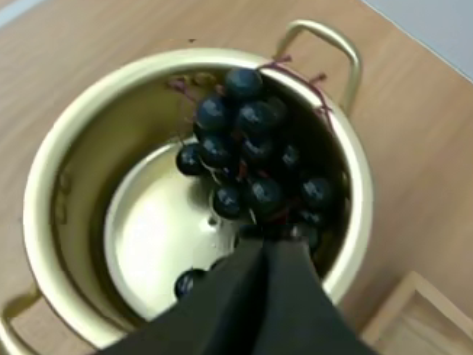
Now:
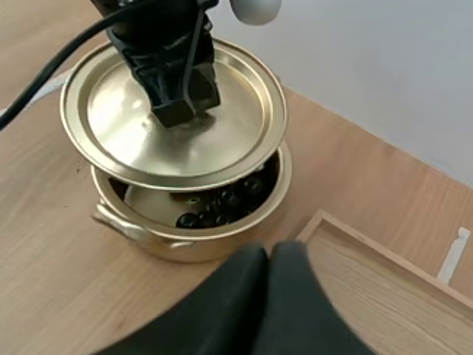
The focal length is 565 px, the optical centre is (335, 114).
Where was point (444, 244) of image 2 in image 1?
out of view
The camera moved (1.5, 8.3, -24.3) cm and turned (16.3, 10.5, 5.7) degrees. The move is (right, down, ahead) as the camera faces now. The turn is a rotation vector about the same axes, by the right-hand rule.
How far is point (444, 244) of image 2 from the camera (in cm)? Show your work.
Same point in image 1: out of view, so can't triangulate
Depth: about 55.7 cm
